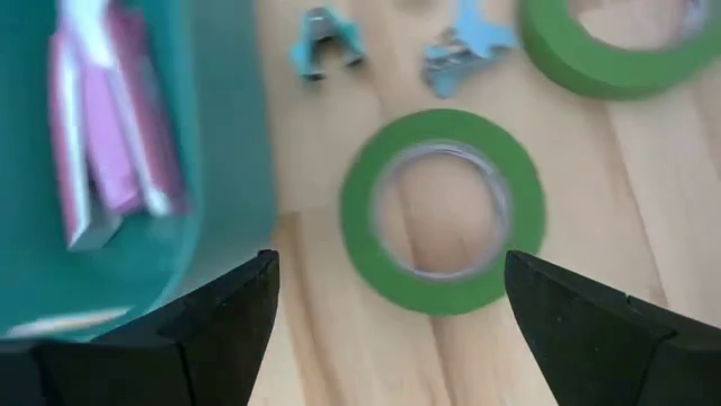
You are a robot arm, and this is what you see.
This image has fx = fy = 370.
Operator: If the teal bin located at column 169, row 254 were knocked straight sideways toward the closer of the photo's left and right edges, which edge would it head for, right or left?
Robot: Left
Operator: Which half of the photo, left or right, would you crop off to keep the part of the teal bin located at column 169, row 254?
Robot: Right
